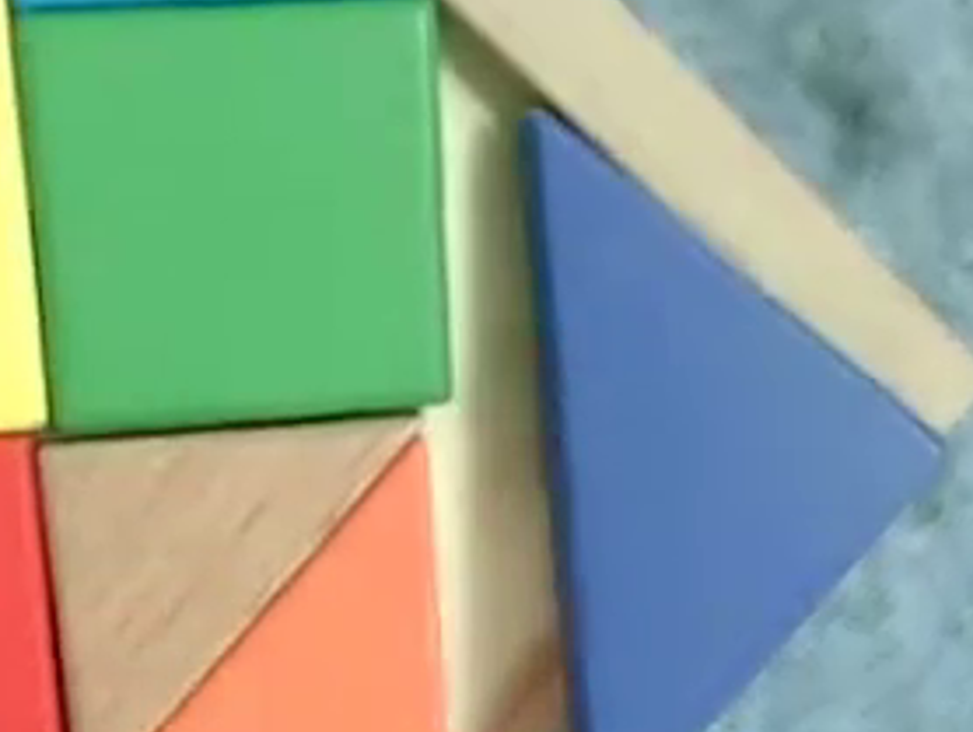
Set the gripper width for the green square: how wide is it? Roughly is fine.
3 centimetres.
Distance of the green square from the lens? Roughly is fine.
13 centimetres.
